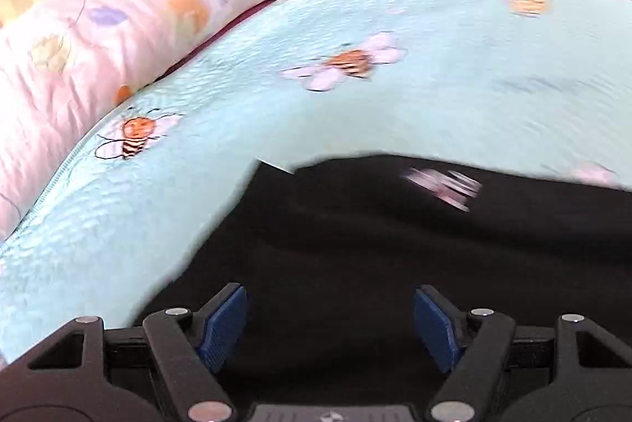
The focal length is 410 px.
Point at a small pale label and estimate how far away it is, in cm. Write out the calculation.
Pixel: (443, 182)
Opposite edges: (412, 167), (473, 198)
Apparent size = √((473 - 412)² + (198 - 167)²) = 68 px
True size ≈ 5.7 cm
Depth = focal length × true size / apparent size = 410 × 5.7 / 68 = 34.4 cm
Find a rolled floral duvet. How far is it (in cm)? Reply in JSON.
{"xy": [84, 55], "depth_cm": 50.5}
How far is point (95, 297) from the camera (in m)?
0.354
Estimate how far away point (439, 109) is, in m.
0.454
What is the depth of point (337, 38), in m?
0.664
